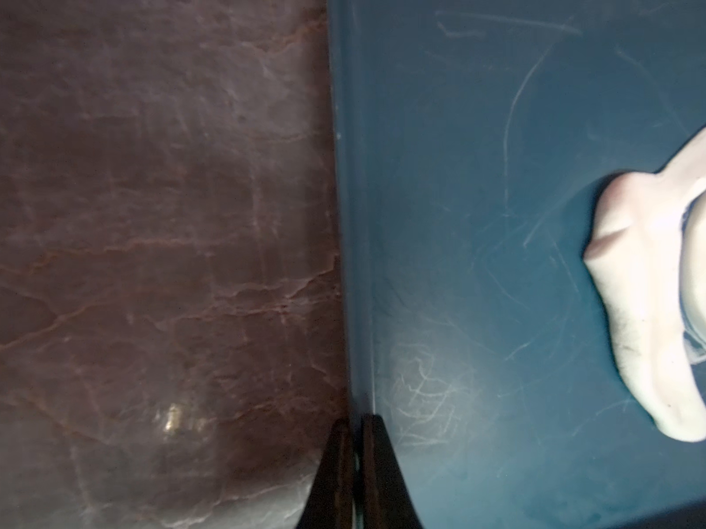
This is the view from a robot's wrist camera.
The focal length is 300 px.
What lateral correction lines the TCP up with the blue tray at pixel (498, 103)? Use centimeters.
4.4 centimetres right
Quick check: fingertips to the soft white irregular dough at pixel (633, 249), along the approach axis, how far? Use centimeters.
3.1 centimetres
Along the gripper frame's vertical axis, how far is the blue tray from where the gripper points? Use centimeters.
8.8 centimetres up
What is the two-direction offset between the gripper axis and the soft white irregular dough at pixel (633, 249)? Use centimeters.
9.5 centimetres right, 4.6 centimetres up
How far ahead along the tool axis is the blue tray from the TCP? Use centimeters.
4.2 centimetres
